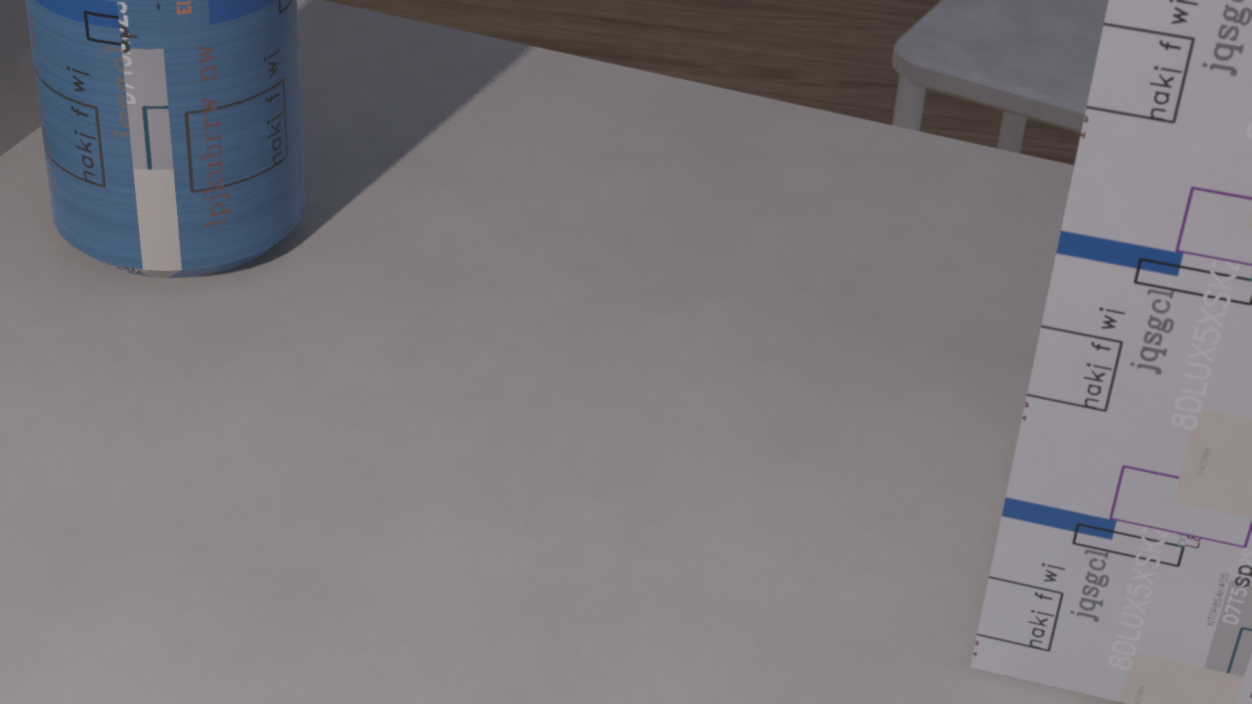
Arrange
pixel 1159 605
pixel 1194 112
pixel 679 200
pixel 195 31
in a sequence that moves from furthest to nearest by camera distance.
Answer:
pixel 679 200
pixel 195 31
pixel 1159 605
pixel 1194 112

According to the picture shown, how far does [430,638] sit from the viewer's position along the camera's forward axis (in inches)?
16.17

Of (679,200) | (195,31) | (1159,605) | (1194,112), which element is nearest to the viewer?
(1194,112)

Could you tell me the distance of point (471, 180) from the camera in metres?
0.56

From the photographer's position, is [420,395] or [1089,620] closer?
[1089,620]

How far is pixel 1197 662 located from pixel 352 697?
0.17 m

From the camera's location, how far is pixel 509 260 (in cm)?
53.1

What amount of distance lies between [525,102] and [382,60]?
5.0 centimetres

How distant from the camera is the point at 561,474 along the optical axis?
457 mm

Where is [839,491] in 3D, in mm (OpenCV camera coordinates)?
(48, 32, 458)

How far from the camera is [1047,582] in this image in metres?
0.39

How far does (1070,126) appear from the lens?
6.318 feet

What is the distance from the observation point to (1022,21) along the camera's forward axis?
2062 millimetres

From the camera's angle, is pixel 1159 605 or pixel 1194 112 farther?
pixel 1159 605

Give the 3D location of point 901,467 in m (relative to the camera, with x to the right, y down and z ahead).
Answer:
(0.064, 0.027, 0.466)

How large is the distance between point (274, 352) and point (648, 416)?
9.3cm

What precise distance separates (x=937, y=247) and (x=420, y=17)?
2.57m

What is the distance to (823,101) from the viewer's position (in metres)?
2.89

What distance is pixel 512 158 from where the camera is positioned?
0.57 metres

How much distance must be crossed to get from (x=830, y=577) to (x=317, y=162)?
213 millimetres

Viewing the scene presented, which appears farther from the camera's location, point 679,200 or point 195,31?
point 679,200

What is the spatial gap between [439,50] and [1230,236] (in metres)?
0.34

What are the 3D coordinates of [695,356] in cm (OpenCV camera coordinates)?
(1.7, 0.1, 49.9)
